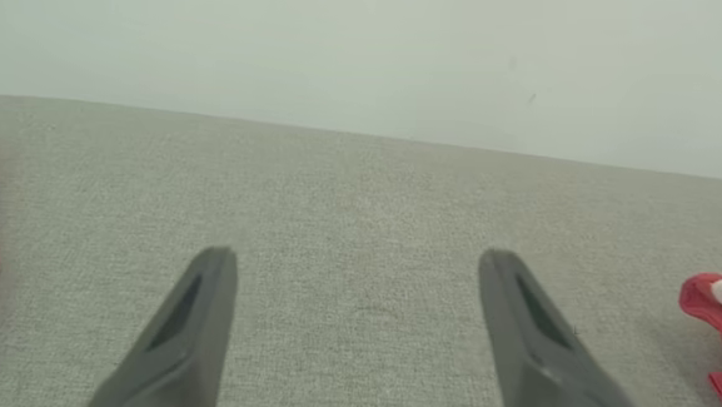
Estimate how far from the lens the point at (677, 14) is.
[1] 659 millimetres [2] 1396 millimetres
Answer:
1
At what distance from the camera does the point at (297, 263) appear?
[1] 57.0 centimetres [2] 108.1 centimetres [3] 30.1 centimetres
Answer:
3
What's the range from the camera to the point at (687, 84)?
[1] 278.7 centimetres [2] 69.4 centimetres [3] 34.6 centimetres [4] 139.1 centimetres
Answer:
2
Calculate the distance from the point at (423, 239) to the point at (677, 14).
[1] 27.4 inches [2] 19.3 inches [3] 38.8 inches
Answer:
2
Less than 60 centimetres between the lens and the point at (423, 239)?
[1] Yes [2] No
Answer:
1
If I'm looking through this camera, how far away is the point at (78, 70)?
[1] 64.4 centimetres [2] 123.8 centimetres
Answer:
1
